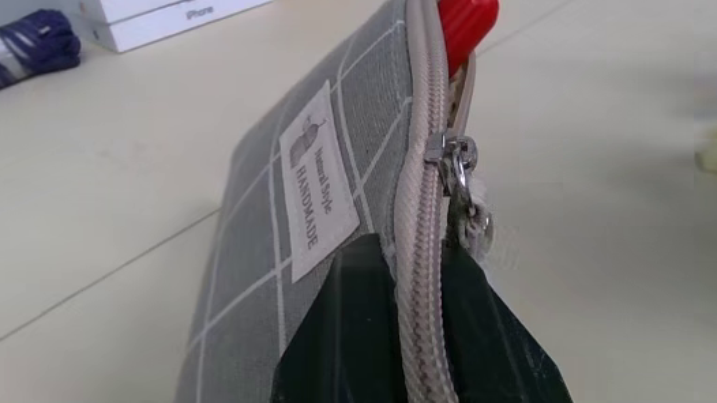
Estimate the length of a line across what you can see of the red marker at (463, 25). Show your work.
True size ~ 1.3 cm
Edges: (438, 6), (481, 39)
Apparent size = sqrt((481 - 438)**2 + (39 - 6)**2) = 54 px
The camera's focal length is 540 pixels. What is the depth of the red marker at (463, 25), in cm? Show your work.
Depth = focal length * true size / apparent size = 540 * 1.3 / 54 = 13.0 cm
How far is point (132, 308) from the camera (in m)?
0.214
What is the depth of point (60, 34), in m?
0.470
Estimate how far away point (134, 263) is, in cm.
23.7
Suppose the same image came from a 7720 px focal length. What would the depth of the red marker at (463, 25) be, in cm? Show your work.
Depth = focal length * true size / apparent size = 7720 * 1.3 / 54 = 185.9 cm
